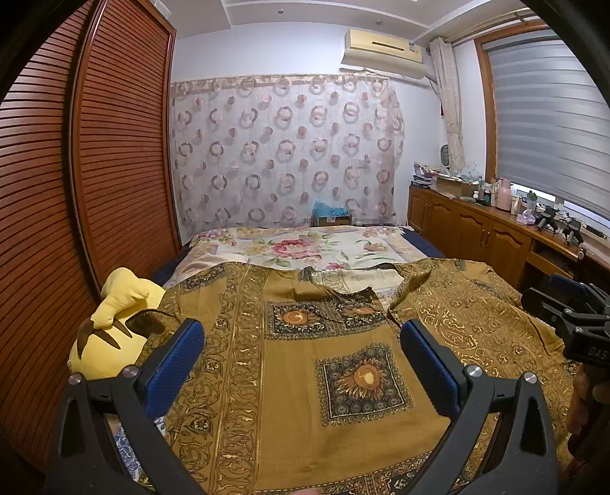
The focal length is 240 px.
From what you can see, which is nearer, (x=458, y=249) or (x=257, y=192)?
(x=458, y=249)

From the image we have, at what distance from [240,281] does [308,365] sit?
0.595 ft

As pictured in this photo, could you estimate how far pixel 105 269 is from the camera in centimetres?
59.1

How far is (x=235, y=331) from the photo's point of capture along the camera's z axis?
279 millimetres

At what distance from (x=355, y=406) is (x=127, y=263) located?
92.8 centimetres

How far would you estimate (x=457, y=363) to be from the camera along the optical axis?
6.5 cm

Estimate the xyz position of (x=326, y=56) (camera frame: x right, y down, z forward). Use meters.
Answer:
(0.221, -1.860, 1.639)

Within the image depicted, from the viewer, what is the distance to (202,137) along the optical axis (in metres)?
1.82

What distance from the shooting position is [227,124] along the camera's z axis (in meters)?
1.81

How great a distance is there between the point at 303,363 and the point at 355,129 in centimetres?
218.4

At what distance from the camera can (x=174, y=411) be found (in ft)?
0.56

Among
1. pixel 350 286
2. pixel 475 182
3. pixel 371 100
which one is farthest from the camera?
pixel 371 100

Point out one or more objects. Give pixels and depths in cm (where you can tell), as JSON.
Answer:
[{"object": "yellow plush toy", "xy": [111, 335], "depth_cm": 36.7}, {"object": "mustard-gold patterned garment", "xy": [305, 343], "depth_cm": 28.3}, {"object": "floral sheet", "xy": [305, 248], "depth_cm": 129.9}, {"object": "louvered wooden wardrobe", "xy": [76, 190]}, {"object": "wooden cabinet", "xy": [477, 229], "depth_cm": 133.0}]

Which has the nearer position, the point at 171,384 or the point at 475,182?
the point at 171,384

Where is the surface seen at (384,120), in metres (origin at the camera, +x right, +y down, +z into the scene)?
(0.789, -1.282, 1.912)

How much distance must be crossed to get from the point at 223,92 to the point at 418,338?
2318 mm

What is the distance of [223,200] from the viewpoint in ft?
6.81

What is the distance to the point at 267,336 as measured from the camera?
28.6 cm
